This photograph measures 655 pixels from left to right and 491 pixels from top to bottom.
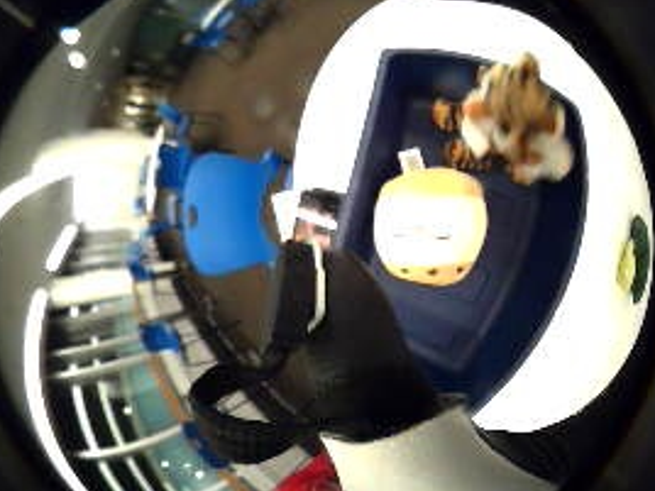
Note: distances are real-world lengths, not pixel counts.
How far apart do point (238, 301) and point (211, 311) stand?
0.65 meters

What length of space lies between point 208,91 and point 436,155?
3115 millimetres

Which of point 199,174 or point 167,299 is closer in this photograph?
point 199,174

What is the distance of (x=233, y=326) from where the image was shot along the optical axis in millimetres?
1923

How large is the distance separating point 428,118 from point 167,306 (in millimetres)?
3193

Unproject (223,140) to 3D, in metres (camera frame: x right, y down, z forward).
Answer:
(-1.110, -1.167, 1.680)

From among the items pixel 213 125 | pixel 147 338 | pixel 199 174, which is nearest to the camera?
pixel 199 174

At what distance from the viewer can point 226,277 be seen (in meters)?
1.92

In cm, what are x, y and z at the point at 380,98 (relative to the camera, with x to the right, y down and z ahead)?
(6.6, -16.2, 17.5)

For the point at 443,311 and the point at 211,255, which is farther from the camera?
the point at 211,255

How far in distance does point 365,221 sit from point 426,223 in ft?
0.31

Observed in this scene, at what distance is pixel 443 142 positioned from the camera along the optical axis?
0.21 meters

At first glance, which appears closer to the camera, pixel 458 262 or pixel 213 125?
pixel 458 262

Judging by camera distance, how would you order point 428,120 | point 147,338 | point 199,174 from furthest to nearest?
point 147,338, point 199,174, point 428,120

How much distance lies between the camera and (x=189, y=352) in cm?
164.7

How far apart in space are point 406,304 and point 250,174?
63.4cm

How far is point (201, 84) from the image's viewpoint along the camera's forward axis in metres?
1.87

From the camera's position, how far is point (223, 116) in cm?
165.5

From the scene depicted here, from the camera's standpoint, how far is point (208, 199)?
0.57m

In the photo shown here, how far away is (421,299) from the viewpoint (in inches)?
10.02

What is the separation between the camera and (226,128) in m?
1.65

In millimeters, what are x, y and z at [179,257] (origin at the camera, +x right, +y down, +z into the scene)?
(-2417, 251, 2533)
